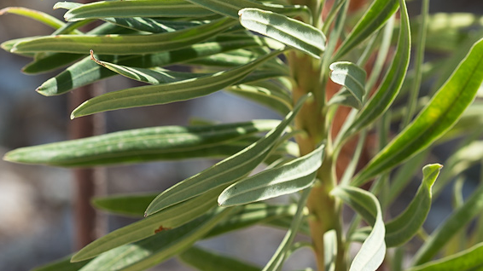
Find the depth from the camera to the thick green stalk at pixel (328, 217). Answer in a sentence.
The thick green stalk at pixel (328, 217) sits about 37 cm away.
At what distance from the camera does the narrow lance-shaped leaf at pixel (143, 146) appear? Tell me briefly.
The depth is 34 cm.
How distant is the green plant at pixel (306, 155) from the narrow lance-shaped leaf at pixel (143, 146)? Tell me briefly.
Around 4 cm, point to point.
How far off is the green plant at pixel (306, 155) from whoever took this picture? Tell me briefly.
Close to 33 cm.
